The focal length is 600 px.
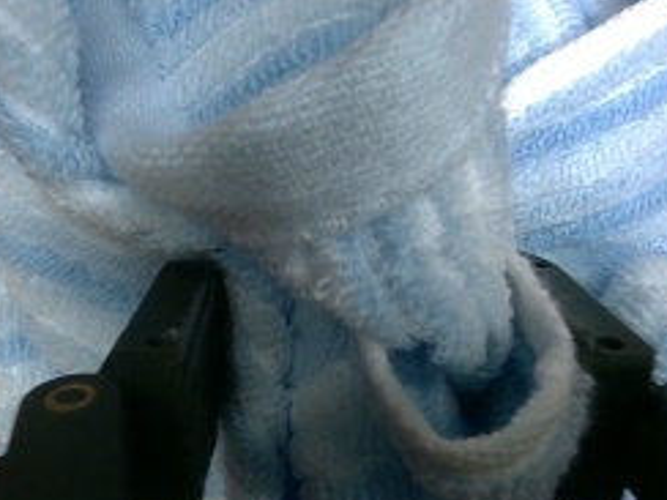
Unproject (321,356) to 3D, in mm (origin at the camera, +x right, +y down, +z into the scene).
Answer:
(-2, 15, 85)

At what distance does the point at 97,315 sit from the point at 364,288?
0.148ft

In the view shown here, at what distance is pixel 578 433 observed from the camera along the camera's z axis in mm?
74

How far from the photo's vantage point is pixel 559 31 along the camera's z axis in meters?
0.09

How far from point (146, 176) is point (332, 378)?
0.04 metres

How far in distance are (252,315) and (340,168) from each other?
2.6 cm

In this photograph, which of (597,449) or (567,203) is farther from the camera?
(567,203)

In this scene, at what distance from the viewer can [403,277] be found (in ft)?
0.27

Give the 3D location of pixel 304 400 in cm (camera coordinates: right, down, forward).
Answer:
(-0.4, 2.2, 8.5)

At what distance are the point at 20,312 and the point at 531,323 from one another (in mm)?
82

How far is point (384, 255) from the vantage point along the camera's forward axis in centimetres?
8.1

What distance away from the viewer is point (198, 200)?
8.3cm

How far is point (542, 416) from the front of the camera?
72 millimetres

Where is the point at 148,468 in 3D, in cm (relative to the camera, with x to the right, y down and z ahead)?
(-2.3, 2.7, 7.1)

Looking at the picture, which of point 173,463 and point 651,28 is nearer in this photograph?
point 173,463

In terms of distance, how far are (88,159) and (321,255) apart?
39 millimetres

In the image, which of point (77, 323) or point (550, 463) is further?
point (77, 323)

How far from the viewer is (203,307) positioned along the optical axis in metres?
0.08

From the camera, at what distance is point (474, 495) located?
74 millimetres

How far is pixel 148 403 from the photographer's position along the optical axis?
69 millimetres

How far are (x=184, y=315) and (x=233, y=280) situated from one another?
0.52 inches
